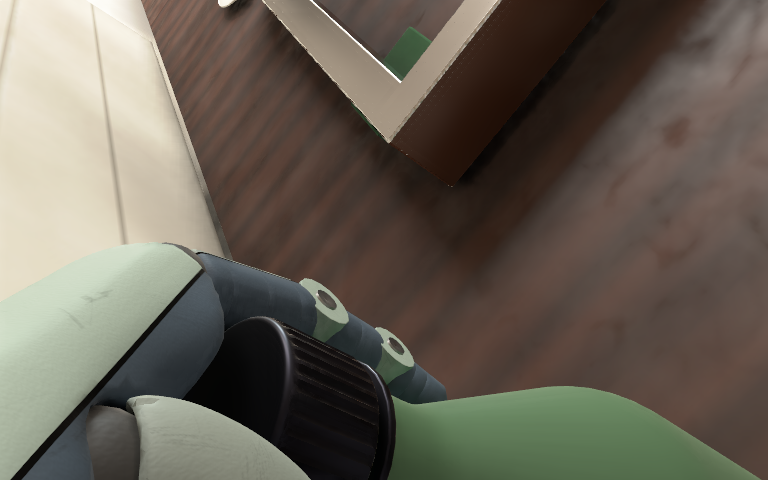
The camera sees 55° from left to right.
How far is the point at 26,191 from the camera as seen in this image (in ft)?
1.616

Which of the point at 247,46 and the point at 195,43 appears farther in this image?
the point at 195,43

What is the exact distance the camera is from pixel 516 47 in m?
0.395

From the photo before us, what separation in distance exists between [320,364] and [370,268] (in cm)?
36.2

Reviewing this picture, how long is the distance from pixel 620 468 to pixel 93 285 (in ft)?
0.323

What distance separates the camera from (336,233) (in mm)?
518

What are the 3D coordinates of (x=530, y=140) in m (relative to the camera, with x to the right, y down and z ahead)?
(0.083, -0.056, 0.413)

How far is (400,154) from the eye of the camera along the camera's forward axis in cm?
50.2

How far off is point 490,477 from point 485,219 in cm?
29.5

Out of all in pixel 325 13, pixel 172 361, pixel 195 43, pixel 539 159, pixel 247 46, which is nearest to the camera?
pixel 172 361

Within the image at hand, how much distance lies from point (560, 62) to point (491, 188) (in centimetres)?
8.3

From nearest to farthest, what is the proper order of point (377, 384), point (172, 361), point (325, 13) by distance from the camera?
point (172, 361) < point (377, 384) < point (325, 13)

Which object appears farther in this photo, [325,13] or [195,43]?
[195,43]

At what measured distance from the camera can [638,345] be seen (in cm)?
31.0

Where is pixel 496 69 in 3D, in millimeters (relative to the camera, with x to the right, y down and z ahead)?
(61, -93, 397)

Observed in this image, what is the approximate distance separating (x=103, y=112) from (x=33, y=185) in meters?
0.235

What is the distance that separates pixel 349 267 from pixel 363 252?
0.048 ft

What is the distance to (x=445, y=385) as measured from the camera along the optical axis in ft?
1.248

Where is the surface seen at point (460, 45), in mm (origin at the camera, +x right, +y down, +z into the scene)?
(40, -102, 385)

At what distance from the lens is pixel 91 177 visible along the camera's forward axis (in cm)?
57.9

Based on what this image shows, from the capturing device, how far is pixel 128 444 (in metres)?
0.077

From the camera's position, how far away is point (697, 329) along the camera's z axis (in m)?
0.294

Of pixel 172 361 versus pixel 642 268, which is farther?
pixel 642 268
